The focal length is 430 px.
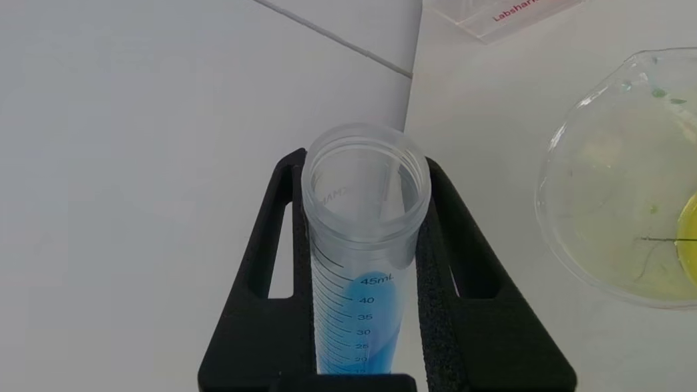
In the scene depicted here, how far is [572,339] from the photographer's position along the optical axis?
26.5 centimetres

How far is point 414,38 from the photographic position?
18.37 inches

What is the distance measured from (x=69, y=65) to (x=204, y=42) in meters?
0.104

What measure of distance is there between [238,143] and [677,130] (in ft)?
0.945

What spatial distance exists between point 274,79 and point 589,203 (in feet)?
0.920

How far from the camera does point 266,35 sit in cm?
37.9

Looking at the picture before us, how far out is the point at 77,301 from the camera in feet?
0.946

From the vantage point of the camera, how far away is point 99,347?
0.291m

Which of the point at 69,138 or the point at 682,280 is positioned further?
the point at 69,138

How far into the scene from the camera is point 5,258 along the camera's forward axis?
0.270 metres

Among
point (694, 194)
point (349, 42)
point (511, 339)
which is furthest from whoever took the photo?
point (349, 42)

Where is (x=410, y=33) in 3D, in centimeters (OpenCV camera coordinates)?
(6.6, -17.5, 46.4)

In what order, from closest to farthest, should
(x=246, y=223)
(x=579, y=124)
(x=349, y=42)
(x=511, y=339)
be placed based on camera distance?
(x=511, y=339)
(x=579, y=124)
(x=246, y=223)
(x=349, y=42)

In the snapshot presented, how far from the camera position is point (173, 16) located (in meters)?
0.338

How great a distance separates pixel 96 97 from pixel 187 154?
78mm

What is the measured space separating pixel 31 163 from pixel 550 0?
0.379 m

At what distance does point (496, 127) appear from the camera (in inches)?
13.77

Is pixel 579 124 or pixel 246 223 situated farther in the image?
pixel 246 223

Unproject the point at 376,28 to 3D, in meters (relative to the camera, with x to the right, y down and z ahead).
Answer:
(0.028, -0.173, 0.440)

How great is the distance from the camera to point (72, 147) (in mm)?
296

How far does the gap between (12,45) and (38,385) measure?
0.763ft

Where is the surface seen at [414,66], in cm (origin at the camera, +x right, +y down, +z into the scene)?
(6.7, -13.2, 43.9)

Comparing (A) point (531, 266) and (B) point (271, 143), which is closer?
(A) point (531, 266)
